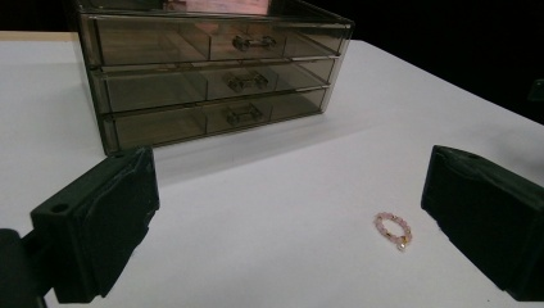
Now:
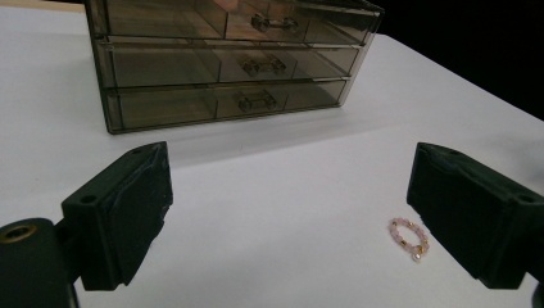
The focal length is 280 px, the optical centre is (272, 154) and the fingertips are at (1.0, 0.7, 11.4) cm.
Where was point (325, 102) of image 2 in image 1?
[308, 109]
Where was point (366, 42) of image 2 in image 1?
[341, 52]
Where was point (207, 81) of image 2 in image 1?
[195, 100]
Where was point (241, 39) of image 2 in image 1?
[225, 59]
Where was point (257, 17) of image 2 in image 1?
[238, 39]
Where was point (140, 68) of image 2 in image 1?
[133, 93]
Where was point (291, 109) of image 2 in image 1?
[276, 119]
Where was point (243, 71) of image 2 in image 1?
[228, 88]
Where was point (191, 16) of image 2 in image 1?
[178, 42]
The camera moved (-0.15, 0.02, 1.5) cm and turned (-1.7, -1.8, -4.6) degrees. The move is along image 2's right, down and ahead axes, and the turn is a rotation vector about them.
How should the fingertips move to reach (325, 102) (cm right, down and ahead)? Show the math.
In image 1: (308, 109)
Lens distortion: small
With the camera's turn undone = (308, 109) rotated by (1.7, 1.8, 4.6) degrees = (321, 104)
Disparity in x = 321 - 325 = -4 px, too small to triangulate
Depth by eye ≈ 29.8 cm
Right of the camera = (x - centre x) * depth / focal length = (325 - 272) * 29.8 / 280 = 5.6 cm
Down from the camera = (y - centre y) * depth / focal length = (102 - 154) * 29.8 / 280 = -5.5 cm
From the fingertips = (right, down, depth) - fingertips = (5.6, -5.5, 29.8) - (1.0, 0.7, 11.4) = (4.6, -6.2, 18.4) cm
Is that point where the fingertips would close? no
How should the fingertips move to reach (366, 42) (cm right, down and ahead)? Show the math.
In image 1: (341, 52)
Lens distortion: small
With the camera's turn undone = (341, 52) rotated by (1.7, 1.8, 4.6) degrees = (360, 48)
Disparity in x = 360 - 366 = -6 px, too small to triangulate
Depth by eye ≈ 27.0 cm
Right of the camera = (x - centre x) * depth / focal length = (366 - 272) * 27.0 / 280 = 9.1 cm
Down from the camera = (y - centre y) * depth / focal length = (42 - 154) * 27.0 / 280 = -10.8 cm
From the fingertips = (right, down, depth) - fingertips = (9.1, -10.8, 27.0) - (1.0, 0.7, 11.4) = (8.1, -11.5, 15.6) cm
Is that point where the fingertips would close? no
